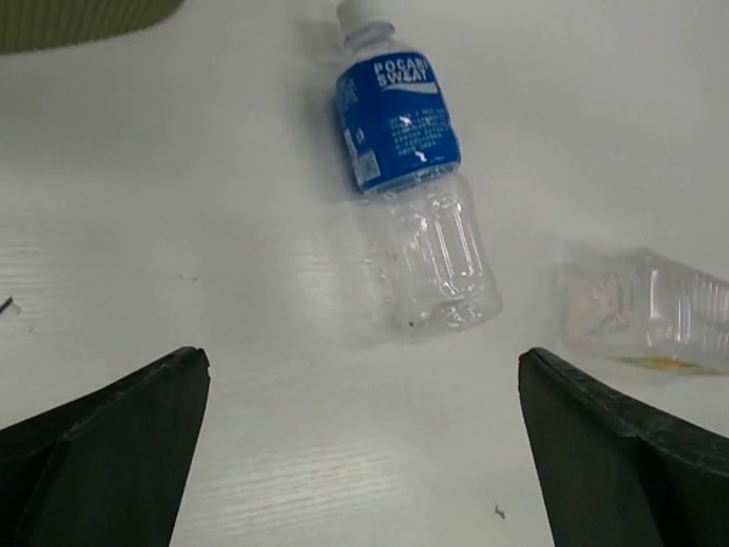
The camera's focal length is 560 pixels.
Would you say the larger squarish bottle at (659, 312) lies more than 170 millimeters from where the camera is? yes
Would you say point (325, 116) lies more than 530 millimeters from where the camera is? no
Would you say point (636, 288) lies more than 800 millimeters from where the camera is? no
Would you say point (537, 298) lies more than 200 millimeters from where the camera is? yes
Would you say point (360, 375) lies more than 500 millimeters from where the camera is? no
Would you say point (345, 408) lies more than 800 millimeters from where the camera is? no
